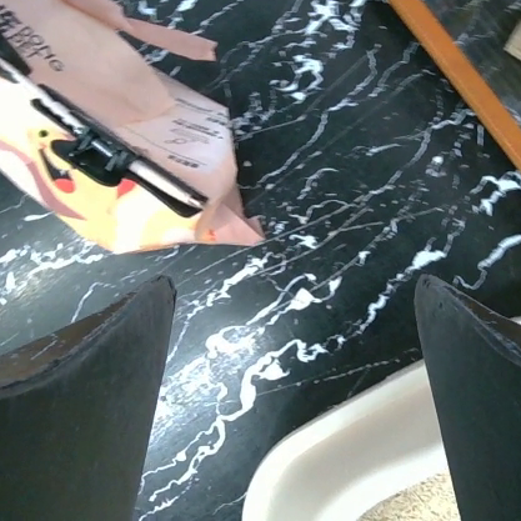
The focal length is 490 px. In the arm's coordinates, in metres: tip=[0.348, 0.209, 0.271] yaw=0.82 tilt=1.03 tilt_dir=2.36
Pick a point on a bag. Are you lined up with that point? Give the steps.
Bag: pixel (63, 24)
Where the gripper would land if it went straight down: (284, 300)
Offset right in the image ≈ -0.130 m
Offset up in the image ≈ 0.155 m
Image right, in the arm's axes = (cos(yaw), sin(yaw)) = (cos(0.82), sin(0.82)) = (0.682, 0.731)
Image up, in the arm's axes = (-sin(yaw), cos(yaw)) = (-0.731, 0.682)
Move = offset right · image right + offset up · image up = -0.130 · (0.682, 0.731) + 0.155 · (-0.731, 0.682) = (-0.202, 0.011) m
New position = tip + move = (0.348, 0.209) + (-0.202, 0.011) = (0.146, 0.220) m
Distance to move = √((-0.202)² + 0.011²) = 0.202 m
Lined up (within 0.02 m)? 0.202 ≥ 0.02, so no
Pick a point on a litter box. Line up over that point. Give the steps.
Litter box: pixel (374, 446)
Where the gripper would land if it went straight down: (284, 300)
Offset right in the image ≈ 0.049 m
Offset up in the image ≈ -0.085 m
Image right, in the arm's axes = (cos(yaw), sin(yaw)) = (cos(0.82), sin(0.82)) = (0.682, 0.731)
Image up, in the arm's axes = (-sin(yaw), cos(yaw)) = (-0.731, 0.682)
Move = offset right · image right + offset up · image up = 0.049 · (0.682, 0.731) + (-0.085) · (-0.731, 0.682) = (0.096, -0.022) m
New position = tip + move = (0.348, 0.209) + (0.096, -0.022) = (0.444, 0.187) m
Distance to move = √(0.096² + (-0.022)²) = 0.098 m
Lined up before the move (within 0.02 m)? 0.098 ≥ 0.02, so no
